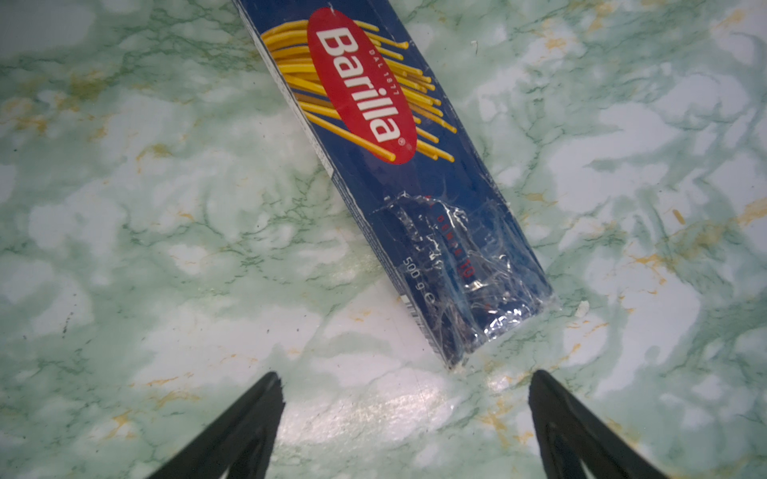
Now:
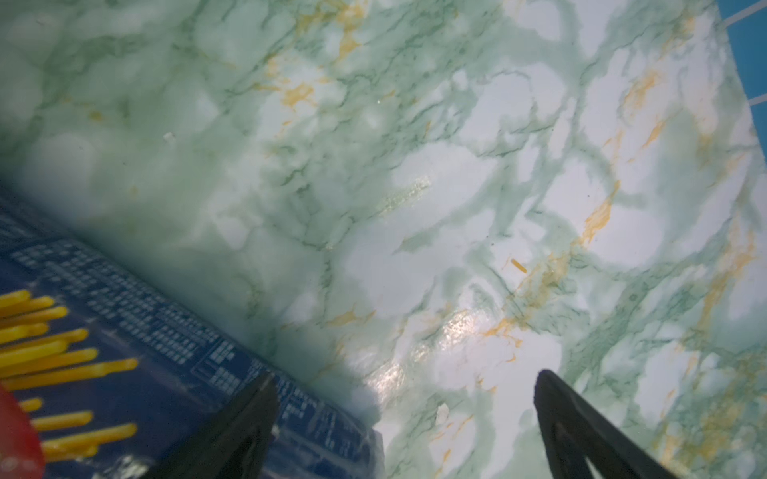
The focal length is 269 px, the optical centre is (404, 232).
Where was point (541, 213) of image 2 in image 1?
[707, 184]
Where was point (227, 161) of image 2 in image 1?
[499, 67]
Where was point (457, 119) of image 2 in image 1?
[656, 93]
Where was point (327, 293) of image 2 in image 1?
[529, 174]
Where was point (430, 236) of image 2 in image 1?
[615, 165]
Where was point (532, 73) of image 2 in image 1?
[722, 81]
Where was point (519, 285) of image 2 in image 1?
[674, 233]
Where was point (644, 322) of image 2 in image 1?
out of view
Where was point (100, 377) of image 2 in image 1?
[441, 127]
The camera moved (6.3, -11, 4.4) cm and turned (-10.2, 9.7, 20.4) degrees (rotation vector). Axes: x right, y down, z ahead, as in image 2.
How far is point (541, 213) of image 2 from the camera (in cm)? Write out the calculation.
Same point in image 1: (707, 184)
Lens distortion: small
Without the rotation = (707, 184) rotated by (10.2, -9.7, -20.4) degrees = (599, 55)
Parallax in y = 55 - 213 = -158 px
Pixels from centre = 55 - 232 = -177 px
Depth = (focal length · move down - pixels from centre · move ahead) / parallax = (269 · (-11) - (-177) · 4.4) / (-158) = (-2959 - (-778.8)) / (-158) = -2180.2 / (-158) = 13.8 cm
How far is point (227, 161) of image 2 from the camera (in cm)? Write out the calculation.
Same point in image 1: (499, 67)
Lens distortion: small, but non-square pixels can throw off triangulation
Depth ≈ 11.1 cm
